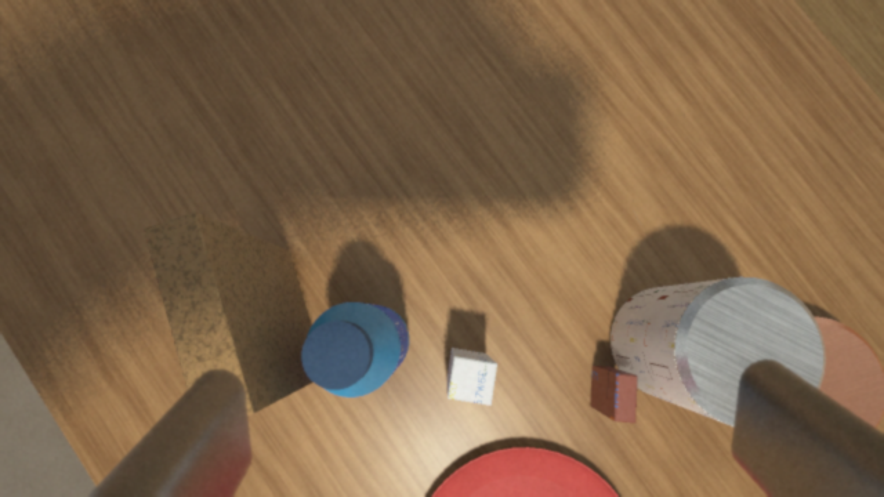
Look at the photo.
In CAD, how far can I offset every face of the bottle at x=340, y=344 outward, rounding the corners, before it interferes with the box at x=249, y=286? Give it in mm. 13 millimeters
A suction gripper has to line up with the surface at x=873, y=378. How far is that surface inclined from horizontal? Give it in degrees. 0 degrees
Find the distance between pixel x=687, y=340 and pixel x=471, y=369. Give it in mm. 109 millimeters
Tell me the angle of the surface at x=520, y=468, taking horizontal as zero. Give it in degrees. 21 degrees
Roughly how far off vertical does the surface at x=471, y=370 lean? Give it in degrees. 90 degrees
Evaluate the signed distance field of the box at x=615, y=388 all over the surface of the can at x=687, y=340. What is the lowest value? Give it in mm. 3 millimeters
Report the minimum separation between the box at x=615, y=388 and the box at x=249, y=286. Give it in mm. 180 millimeters
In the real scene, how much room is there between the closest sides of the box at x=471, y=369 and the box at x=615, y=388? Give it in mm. 73 millimeters
